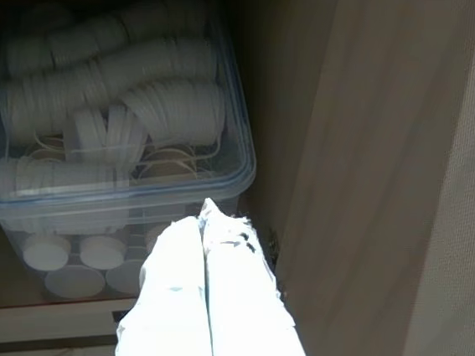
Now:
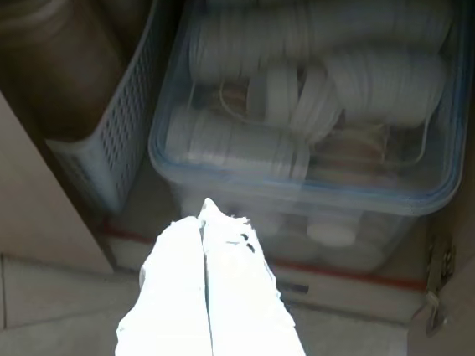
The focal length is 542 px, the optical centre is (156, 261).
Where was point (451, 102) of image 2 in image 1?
[232, 111]
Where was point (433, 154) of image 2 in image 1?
[230, 151]
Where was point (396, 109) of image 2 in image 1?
[193, 129]
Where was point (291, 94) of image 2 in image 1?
[99, 129]
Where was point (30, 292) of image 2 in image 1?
out of view
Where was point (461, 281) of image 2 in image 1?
[284, 249]
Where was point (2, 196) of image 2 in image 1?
out of view
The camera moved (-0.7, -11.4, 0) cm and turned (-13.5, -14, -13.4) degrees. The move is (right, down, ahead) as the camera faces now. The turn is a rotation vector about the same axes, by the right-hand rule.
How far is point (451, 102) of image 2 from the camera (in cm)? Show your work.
Same point in image 1: (232, 111)
Lens distortion: small
Without the rotation = (232, 111) rotated by (13.5, 14, 13.4) degrees = (447, -13)
Disparity in y = -13 - 102 = -115 px
Pixels from centre = -13 - 261 = -274 px
Depth = (focal length * move down - pixels from centre * move ahead) / disparity = (542 * (-11.4) - (-274) * 0) / (-115) = (-6178.8 - 0) / (-115) = -6178.8 / (-115) = 53.7 cm
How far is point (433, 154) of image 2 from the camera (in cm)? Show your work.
Same point in image 1: (230, 151)
Lens distortion: small
Without the rotation = (230, 151) rotated by (13.5, 14, 13.4) degrees = (429, 36)
Disparity in y = 36 - 154 = -118 px
Pixels from centre = 36 - 261 = -225 px
Depth = (focal length * move down - pixels from centre * move ahead) / disparity = (542 * (-11.4) - (-225) * 0) / (-118) = (-6178.8 - 0) / (-118) = -6178.8 / (-118) = 52.4 cm
